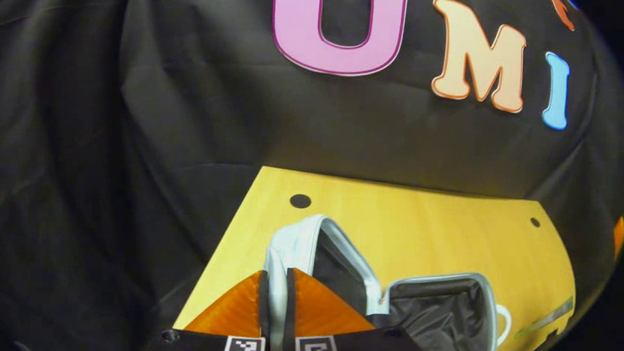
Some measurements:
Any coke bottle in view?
no
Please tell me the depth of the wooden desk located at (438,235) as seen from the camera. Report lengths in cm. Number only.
53.3
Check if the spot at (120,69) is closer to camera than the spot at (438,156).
yes
